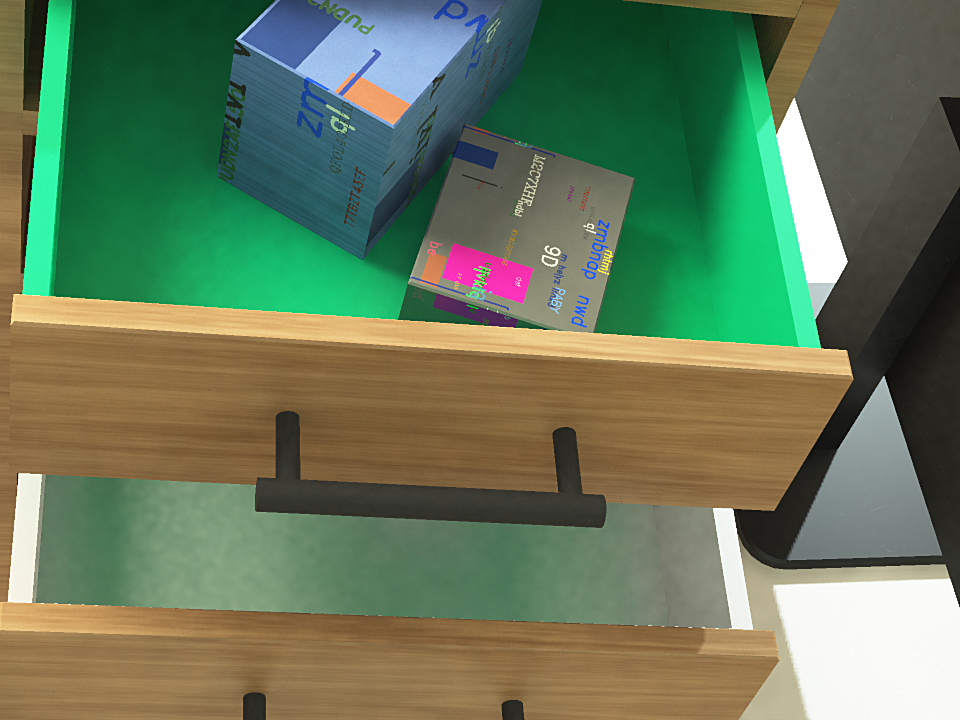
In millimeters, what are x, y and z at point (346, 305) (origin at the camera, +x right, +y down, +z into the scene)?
(-49, -20, 718)

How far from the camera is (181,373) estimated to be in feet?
2.002

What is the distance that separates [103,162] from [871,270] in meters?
0.557

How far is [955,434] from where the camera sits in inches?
43.46

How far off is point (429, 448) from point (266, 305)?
9.7 cm

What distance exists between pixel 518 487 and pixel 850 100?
0.636 metres

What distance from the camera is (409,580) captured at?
77.2 centimetres

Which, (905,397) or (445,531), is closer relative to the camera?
(445,531)

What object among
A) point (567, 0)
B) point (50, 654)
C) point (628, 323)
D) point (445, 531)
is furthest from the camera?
point (567, 0)

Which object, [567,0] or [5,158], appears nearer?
[5,158]

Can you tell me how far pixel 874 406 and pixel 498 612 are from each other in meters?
0.573

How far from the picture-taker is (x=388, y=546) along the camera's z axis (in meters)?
0.779

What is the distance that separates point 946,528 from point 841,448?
149 millimetres

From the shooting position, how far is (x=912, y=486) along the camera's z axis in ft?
4.093

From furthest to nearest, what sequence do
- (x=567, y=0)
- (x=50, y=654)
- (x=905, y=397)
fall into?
(x=905, y=397), (x=567, y=0), (x=50, y=654)

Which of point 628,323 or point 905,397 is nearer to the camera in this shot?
point 628,323

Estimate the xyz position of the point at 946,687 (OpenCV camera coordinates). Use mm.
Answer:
(282, 198, 1175)

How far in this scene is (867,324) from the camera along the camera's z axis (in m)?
1.153

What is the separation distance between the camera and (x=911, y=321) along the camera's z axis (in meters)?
1.144

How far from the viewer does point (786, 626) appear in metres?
1.178

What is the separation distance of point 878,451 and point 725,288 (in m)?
0.550

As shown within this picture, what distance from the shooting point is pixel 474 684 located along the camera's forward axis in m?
0.688

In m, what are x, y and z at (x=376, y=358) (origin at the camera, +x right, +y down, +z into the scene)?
(-0.033, 0.000, 0.611)
